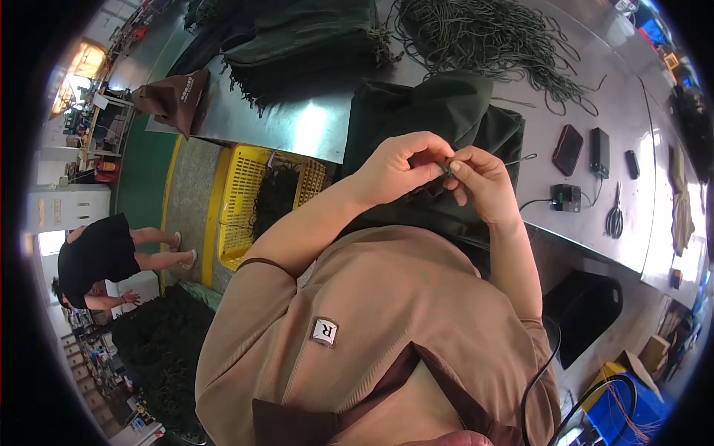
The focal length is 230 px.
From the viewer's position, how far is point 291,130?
534 millimetres

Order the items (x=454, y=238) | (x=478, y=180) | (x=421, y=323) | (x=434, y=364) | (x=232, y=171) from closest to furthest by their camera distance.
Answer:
(x=434, y=364) → (x=421, y=323) → (x=478, y=180) → (x=454, y=238) → (x=232, y=171)

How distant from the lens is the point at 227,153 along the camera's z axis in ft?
3.942

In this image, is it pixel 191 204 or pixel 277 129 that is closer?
pixel 277 129

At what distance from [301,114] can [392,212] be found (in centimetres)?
35.4

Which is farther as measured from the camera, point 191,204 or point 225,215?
point 191,204

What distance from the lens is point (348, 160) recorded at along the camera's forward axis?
48.1 centimetres

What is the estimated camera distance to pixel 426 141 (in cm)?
25.3

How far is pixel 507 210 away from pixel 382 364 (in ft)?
0.791

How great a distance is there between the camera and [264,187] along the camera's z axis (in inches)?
43.91

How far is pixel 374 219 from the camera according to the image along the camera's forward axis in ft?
1.729

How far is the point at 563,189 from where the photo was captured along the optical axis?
0.433 metres

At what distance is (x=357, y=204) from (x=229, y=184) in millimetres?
924

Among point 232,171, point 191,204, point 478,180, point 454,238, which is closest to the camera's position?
point 478,180

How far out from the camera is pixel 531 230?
0.931m

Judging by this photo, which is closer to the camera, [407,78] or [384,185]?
[384,185]

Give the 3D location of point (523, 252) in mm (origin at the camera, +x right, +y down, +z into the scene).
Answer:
(210, 45, 279)

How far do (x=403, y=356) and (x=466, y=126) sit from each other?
349 millimetres

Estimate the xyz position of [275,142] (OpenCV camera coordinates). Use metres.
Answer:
(-0.271, -0.210, 0.537)

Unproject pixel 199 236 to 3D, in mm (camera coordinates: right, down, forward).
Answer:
(-1251, 104, 1248)

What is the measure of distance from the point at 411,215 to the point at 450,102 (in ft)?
0.855

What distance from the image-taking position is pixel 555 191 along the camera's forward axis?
0.463m

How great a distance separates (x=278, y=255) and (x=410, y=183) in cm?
21.0
